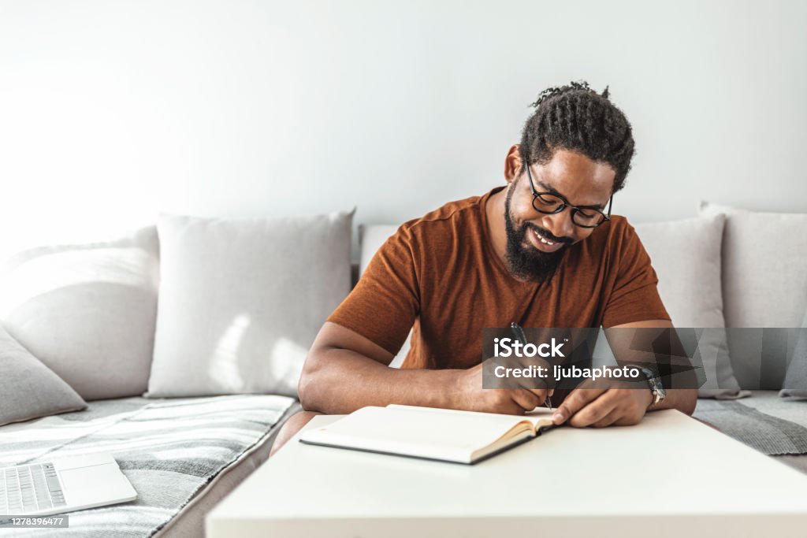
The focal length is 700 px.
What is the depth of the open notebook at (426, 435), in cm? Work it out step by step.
Endpoints: (301, 432), (535, 437)
Real span ≈ 27.5 cm
Span in pixels = sqrt((535 - 301)^2 + (437 - 432)^2) = 234 px
Distance from the camera = focal length * real span / span in pixels = 700 * 27.5 / 234 = 82.3 cm
